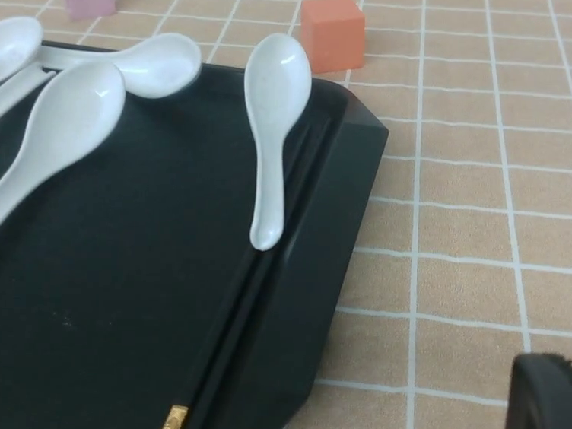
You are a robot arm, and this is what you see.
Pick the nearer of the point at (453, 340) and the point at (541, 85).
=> the point at (453, 340)
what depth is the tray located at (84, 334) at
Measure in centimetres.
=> around 28.9 centimeters
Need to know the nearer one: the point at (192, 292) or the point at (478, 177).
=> the point at (192, 292)
